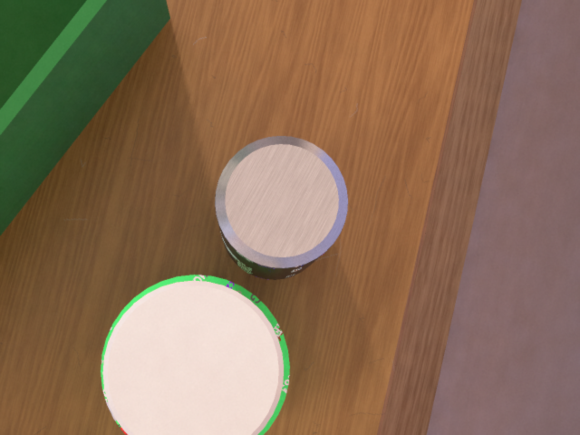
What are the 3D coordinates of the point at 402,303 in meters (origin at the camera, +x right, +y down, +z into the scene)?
(0.057, 0.044, 0.591)

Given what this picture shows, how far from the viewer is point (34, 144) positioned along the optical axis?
52.8cm

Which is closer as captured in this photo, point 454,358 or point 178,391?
point 178,391

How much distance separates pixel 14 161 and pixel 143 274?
0.330 feet

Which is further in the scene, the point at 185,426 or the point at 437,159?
the point at 437,159

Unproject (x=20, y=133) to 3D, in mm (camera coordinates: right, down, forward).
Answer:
(-115, -36, 495)

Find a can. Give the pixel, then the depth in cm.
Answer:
(280,206), 45.9 cm

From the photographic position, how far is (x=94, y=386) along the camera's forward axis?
0.582 metres

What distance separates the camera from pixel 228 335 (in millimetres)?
452

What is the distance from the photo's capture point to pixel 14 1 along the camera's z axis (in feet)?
1.951

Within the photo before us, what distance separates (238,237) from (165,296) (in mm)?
37

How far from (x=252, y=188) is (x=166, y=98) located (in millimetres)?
154

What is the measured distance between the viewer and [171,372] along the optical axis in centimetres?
45.0

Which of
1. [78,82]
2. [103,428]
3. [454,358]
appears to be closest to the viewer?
[78,82]

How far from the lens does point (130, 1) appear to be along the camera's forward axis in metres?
0.511

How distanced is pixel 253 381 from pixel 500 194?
0.987 m

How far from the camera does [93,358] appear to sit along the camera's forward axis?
583 mm

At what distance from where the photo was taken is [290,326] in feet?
1.930
